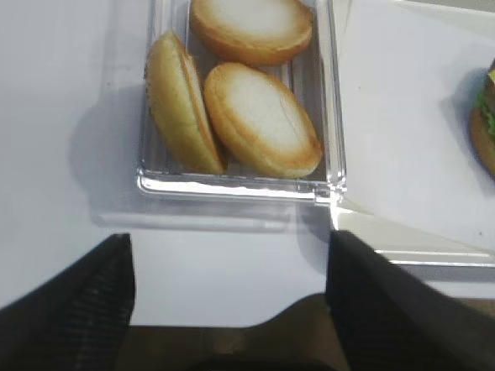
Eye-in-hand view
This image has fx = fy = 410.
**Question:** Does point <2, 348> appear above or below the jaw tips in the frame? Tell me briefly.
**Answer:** Point <2, 348> appears below the jaw tips in the frame.

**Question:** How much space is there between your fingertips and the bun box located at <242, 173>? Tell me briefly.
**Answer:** The distance from the fingertips to the bun box located at <242, 173> is 14.4cm.

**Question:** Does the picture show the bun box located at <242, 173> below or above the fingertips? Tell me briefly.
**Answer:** The bun box located at <242, 173> appears above the fingertips in the picture.

